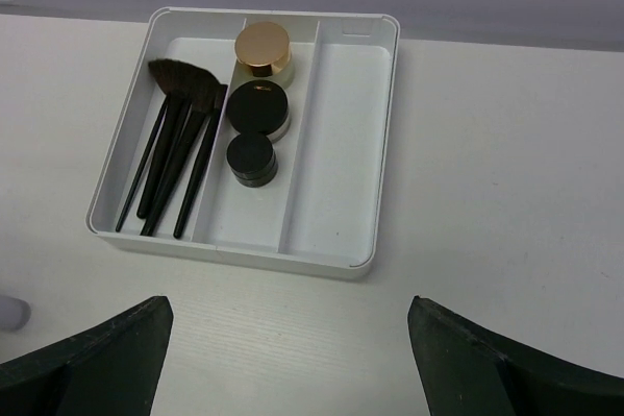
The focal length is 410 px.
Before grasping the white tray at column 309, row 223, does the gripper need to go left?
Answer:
no
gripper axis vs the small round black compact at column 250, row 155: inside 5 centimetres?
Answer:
no
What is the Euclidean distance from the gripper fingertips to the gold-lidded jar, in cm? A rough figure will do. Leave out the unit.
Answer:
35
